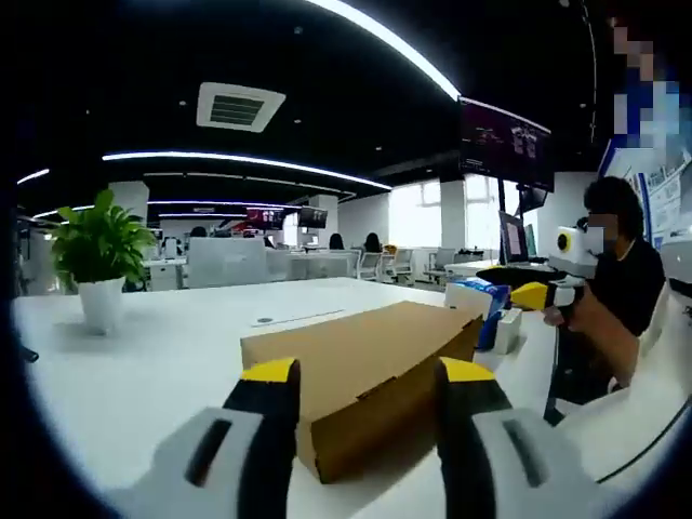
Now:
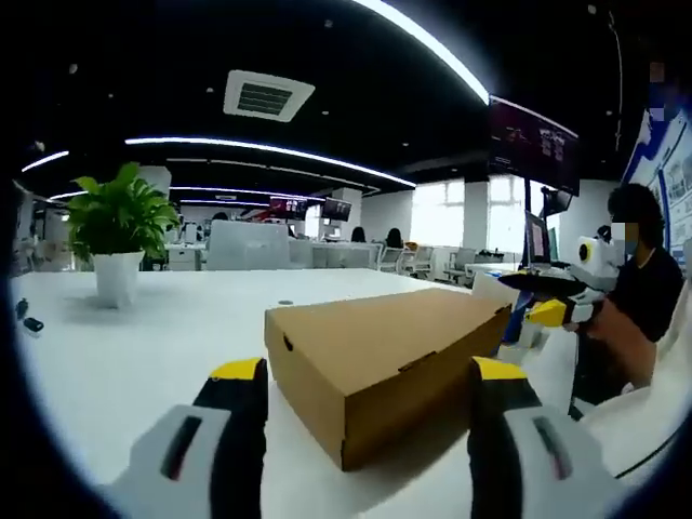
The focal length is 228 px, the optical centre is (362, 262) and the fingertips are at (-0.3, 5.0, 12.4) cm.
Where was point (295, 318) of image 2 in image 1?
[269, 345]
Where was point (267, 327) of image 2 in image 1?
[244, 355]
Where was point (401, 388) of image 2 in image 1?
[366, 408]
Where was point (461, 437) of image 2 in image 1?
[435, 442]
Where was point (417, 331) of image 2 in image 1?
[391, 347]
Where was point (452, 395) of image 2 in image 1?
[425, 401]
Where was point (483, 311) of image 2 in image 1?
[454, 325]
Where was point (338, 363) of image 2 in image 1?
[313, 387]
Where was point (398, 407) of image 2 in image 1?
[372, 421]
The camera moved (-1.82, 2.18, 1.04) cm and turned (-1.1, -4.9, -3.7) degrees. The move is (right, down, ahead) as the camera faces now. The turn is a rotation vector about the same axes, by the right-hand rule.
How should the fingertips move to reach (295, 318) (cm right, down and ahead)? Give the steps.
In image 1: (269, 345)
Lens distortion: too large to triangulate
Depth ≈ 21.1 cm
Right of the camera ≈ -6.5 cm
Down from the camera ≈ 5.4 cm
Offset = (right, down, depth) - fingertips = (-6.5, 5.4, 21.1) - (-0.3, 5.0, 12.4) = (-6.2, 0.4, 8.7) cm
Between the fingers? no
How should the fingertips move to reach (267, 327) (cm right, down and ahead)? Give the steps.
In image 1: (244, 355)
Lens distortion: too large to triangulate
Depth ≈ 22.2 cm
Right of the camera ≈ -10.1 cm
Down from the camera ≈ 6.9 cm
Offset = (right, down, depth) - fingertips = (-10.1, 6.9, 22.2) - (-0.3, 5.0, 12.4) = (-9.8, 1.9, 9.8) cm
Between the fingers? no
